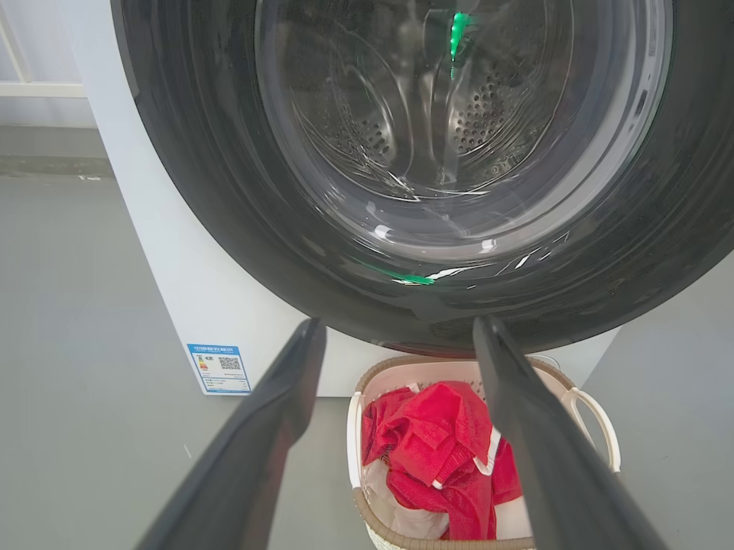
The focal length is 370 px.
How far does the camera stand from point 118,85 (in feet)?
1.00

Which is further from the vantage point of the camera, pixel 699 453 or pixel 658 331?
pixel 658 331

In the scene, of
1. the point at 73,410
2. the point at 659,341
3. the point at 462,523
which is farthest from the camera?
the point at 659,341

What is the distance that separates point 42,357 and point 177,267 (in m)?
0.39

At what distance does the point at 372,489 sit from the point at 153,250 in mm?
377

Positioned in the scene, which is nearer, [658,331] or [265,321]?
[265,321]

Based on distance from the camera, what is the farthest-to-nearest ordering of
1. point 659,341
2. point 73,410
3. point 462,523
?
1. point 659,341
2. point 73,410
3. point 462,523

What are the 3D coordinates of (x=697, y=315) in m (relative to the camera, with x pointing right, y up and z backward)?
(0.847, -0.103, -0.853)

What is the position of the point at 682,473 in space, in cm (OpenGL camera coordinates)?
(51.5, -32.7, -53.1)

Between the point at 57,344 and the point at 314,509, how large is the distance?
0.51 m

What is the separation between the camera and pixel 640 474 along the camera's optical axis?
528mm

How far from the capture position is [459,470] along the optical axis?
1.347 feet

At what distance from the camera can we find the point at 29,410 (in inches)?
21.42

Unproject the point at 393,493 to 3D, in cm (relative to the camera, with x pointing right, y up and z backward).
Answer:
(3.2, -26.9, -44.0)

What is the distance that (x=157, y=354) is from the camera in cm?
63.7

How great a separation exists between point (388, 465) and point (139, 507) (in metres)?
0.32

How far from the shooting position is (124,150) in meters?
0.35

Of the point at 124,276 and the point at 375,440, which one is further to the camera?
the point at 124,276

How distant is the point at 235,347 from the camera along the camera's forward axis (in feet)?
1.65

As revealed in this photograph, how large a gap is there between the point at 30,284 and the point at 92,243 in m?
0.15

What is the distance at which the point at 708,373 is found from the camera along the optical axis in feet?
2.31

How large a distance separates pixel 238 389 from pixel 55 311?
40.1cm

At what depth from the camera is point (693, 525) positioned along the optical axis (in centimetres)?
46.9
